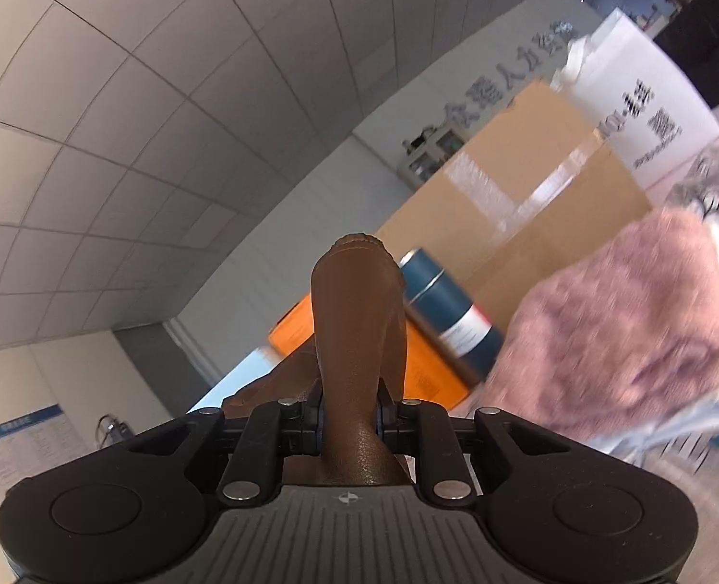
1. Give me the depth of the blue flask.
approximately 45 centimetres
